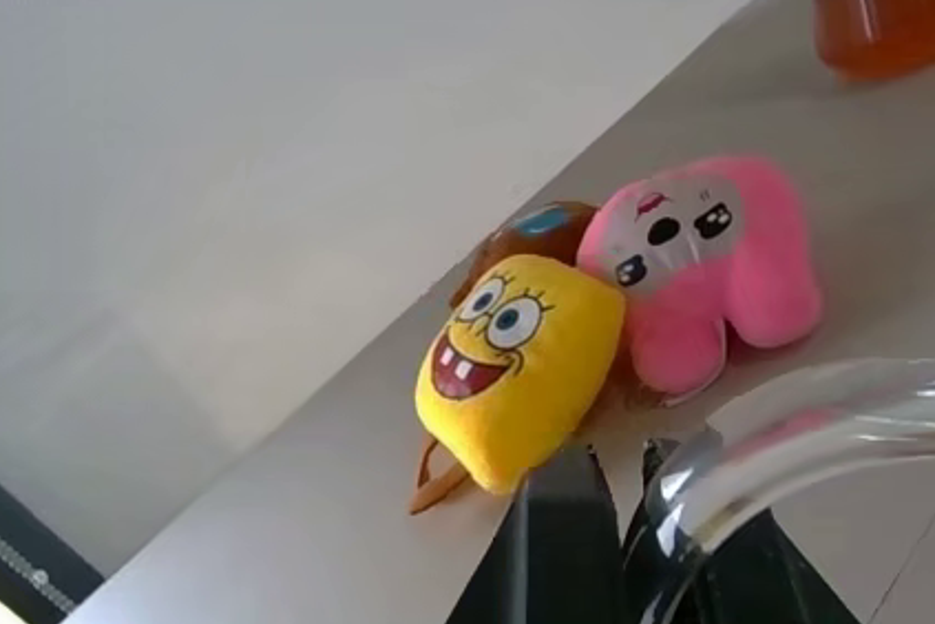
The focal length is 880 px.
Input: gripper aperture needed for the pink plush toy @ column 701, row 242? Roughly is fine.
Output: 0.07 m
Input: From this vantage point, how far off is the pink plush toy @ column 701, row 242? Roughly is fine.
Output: 0.32 m
